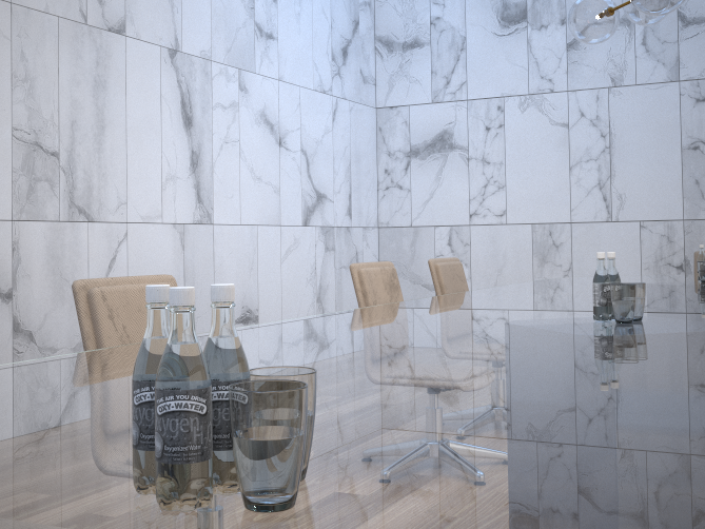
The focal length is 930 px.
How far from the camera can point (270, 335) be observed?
2.62 metres

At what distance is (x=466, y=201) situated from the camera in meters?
9.32

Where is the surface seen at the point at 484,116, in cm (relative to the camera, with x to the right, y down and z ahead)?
(130, -146, 921)

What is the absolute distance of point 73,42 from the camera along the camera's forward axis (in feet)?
18.7

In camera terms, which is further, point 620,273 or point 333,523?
point 620,273

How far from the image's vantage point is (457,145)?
934 cm

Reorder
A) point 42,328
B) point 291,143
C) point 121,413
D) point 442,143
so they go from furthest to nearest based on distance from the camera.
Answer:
1. point 442,143
2. point 291,143
3. point 42,328
4. point 121,413

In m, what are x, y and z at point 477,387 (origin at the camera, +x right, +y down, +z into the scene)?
(0.22, 0.21, 1.65)

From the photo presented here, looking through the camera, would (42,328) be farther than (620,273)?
No

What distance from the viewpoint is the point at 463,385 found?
1.67 meters

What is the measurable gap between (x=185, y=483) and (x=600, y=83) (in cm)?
841

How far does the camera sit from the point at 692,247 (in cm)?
840

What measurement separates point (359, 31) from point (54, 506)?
8.86 m

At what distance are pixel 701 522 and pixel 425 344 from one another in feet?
4.92

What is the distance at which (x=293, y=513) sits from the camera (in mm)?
893

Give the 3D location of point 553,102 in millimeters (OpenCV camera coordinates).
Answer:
(1922, -1547, 8907)

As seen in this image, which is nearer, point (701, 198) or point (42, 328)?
point (42, 328)

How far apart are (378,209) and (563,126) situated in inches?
81.4

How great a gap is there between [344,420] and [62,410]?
1.49 ft

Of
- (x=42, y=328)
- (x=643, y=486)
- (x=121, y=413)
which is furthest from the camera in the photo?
(x=42, y=328)

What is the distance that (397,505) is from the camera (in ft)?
3.02

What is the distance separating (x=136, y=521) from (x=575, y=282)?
4.93 metres

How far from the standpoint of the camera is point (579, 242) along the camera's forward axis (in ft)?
29.0
